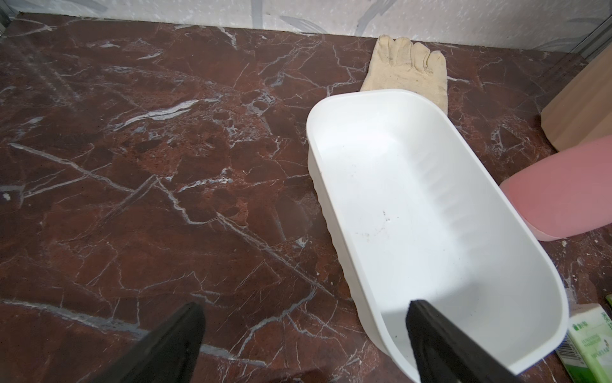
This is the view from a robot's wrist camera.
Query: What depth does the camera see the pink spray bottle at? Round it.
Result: ~9 inches
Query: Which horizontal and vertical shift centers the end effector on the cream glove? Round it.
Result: 7 inches to the right, 4 inches up
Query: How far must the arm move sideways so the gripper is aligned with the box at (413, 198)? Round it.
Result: 5 inches to the right
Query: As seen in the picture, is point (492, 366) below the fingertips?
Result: Yes
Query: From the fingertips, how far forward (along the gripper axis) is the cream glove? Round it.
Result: ~14 inches
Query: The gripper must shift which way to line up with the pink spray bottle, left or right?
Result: Right
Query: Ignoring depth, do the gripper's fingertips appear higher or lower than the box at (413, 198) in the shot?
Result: Lower
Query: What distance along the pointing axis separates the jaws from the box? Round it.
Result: ~6 inches
